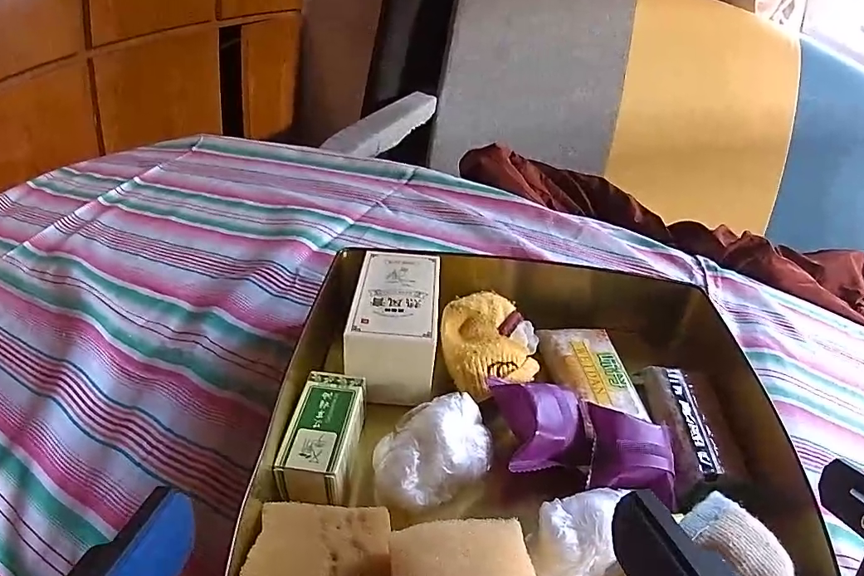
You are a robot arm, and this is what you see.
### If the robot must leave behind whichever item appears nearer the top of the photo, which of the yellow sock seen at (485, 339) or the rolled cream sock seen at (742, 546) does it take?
the rolled cream sock

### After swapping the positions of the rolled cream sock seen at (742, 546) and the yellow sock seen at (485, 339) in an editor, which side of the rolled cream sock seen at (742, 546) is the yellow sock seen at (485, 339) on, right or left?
right

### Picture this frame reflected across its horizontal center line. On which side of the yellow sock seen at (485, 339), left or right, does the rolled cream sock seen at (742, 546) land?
right

